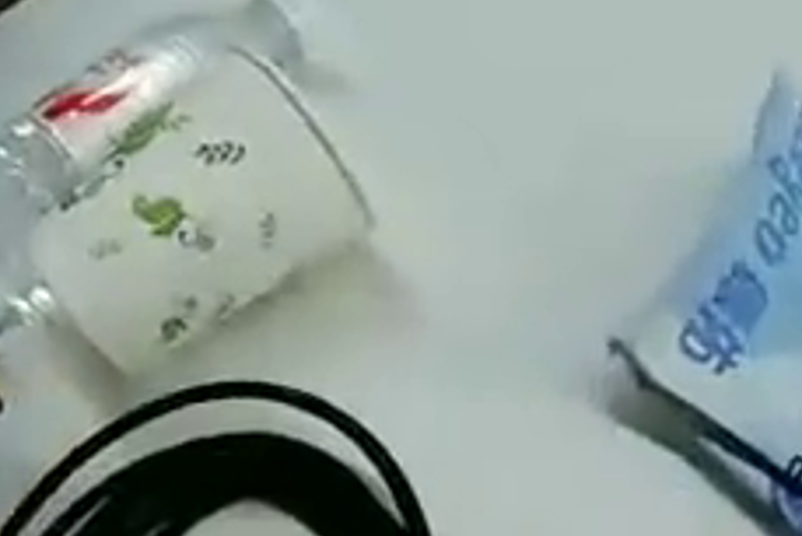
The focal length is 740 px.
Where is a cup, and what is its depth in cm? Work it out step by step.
Location: (229, 201)
Opposite edges: (74, 327), (317, 126)
Apparent size = √((317 − 74)² + (327 − 126)²) = 315 px
Real size ≈ 8.1 cm
Depth = focal length × real size ÷ apparent size = 740 × 8.1 ÷ 315 = 19.0 cm
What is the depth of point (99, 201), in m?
0.187
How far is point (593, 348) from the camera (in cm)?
17.8
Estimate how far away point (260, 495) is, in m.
0.176
